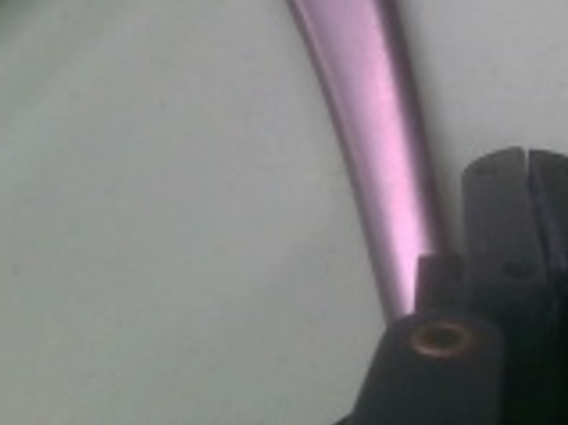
Compute the depth of the point at (x=391, y=180) in camera coordinates. (in m) Roughly is fine. Leave out the unit. 0.11
What is the range offset of the point at (x=284, y=158) behind the point at (x=426, y=330), in m? Roughly is fine. Leave out the unit. 0.05
Let me know whether the point at (x=112, y=12) is farther from the camera than 0.08 meters. yes
What distance separates the point at (x=273, y=283) from the camera, in m? Roughly is fine. Leave out the unit. 0.12
